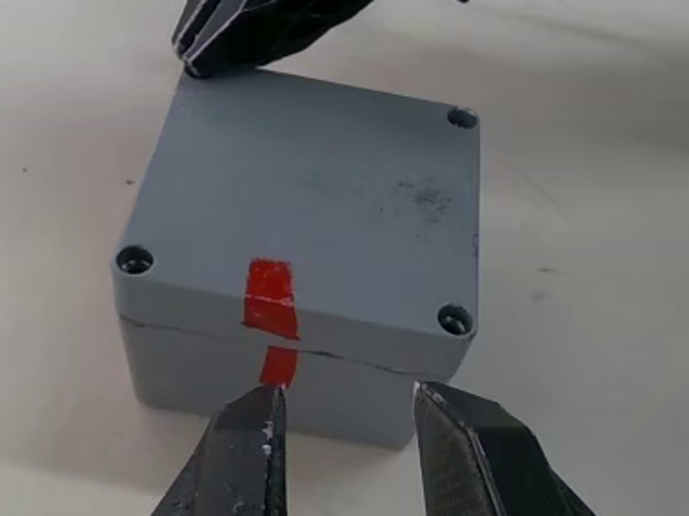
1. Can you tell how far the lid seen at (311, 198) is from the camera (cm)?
The depth is 15.8 centimeters.
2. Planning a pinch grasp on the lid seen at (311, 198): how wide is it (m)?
It's about 0.075 meters across.
